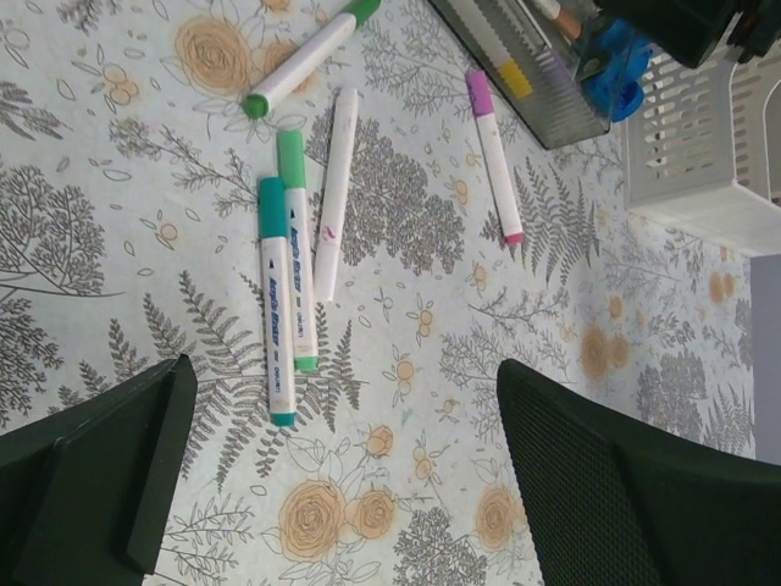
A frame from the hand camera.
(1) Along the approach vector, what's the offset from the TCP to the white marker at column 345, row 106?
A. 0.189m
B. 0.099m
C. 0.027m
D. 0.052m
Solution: A
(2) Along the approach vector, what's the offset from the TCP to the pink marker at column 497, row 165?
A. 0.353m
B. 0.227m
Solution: B
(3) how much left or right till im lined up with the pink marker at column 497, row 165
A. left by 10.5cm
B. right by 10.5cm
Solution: B
